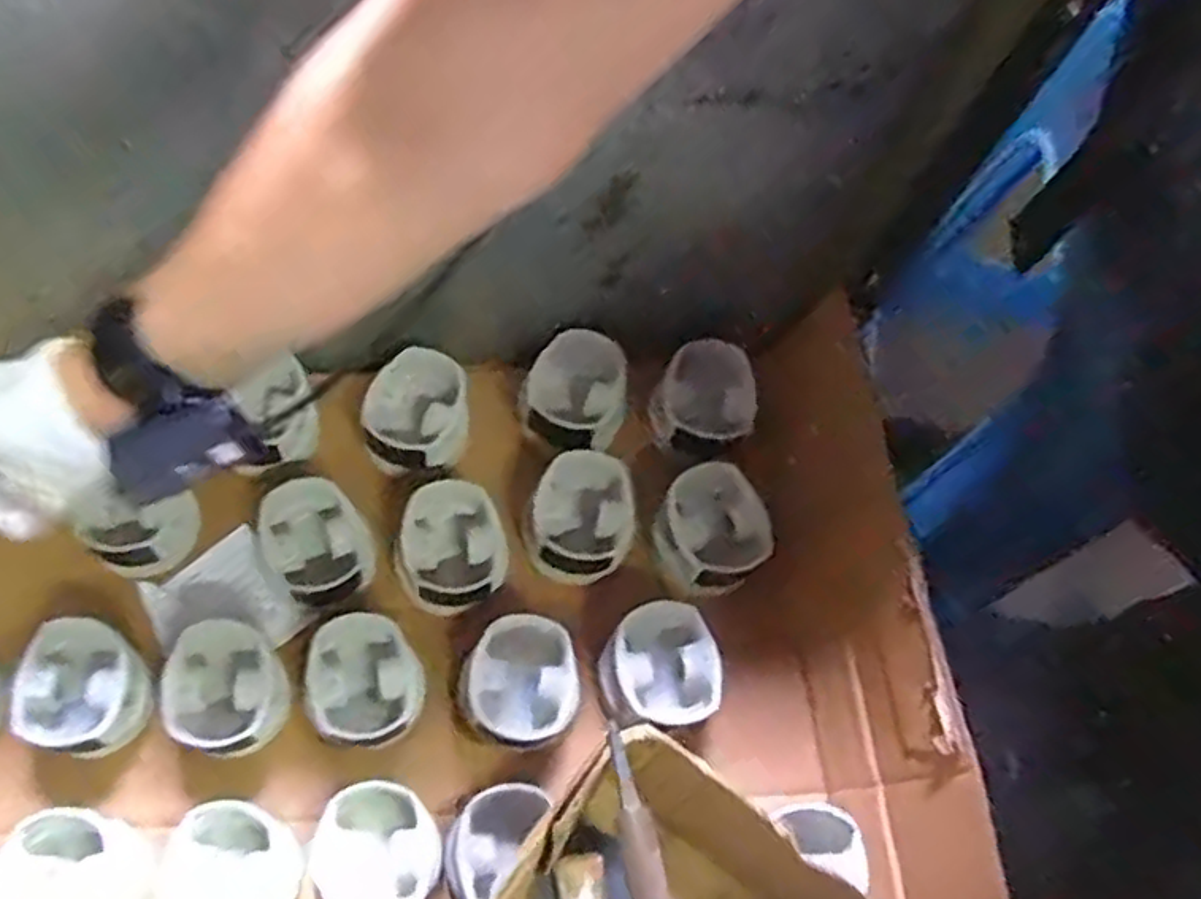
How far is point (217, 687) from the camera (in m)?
0.537
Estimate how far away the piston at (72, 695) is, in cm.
55.5
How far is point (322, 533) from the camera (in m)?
0.574
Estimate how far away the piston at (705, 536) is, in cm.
60.1
